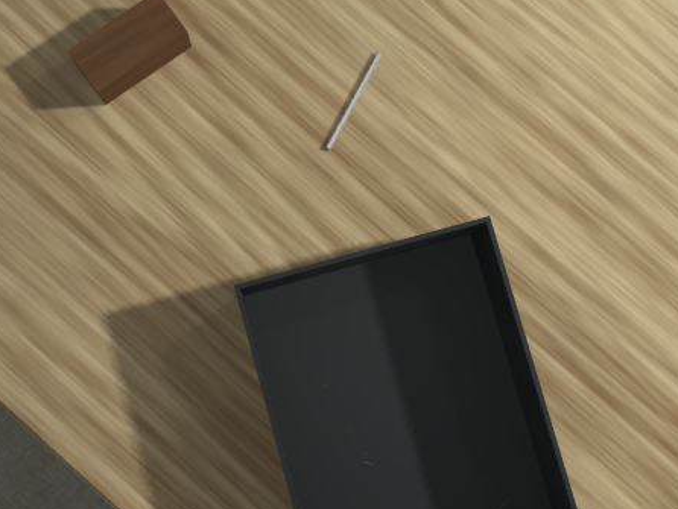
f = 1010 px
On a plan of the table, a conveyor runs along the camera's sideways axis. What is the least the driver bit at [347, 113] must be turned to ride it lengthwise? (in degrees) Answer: 62
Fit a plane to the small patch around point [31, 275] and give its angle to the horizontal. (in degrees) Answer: 0
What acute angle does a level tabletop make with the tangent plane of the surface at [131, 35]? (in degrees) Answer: 0
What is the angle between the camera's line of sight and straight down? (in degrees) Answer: 8
